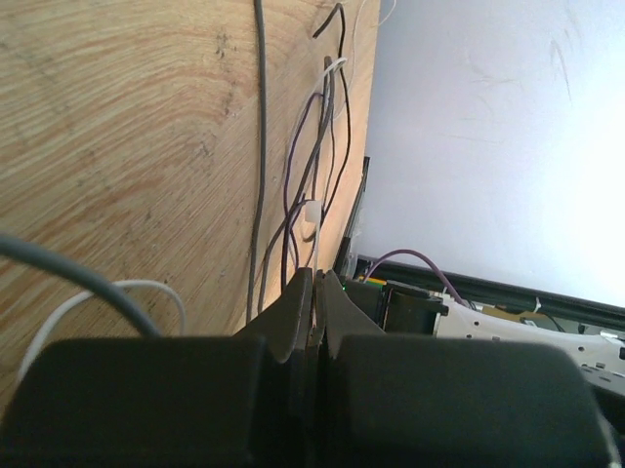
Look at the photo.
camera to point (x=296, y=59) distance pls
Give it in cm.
21.1
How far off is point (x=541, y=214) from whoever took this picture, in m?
0.711
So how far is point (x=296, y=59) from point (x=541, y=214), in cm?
66.7
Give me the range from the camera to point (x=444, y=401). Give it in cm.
3.1
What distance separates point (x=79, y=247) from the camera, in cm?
8.6
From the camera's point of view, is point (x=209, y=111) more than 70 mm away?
yes
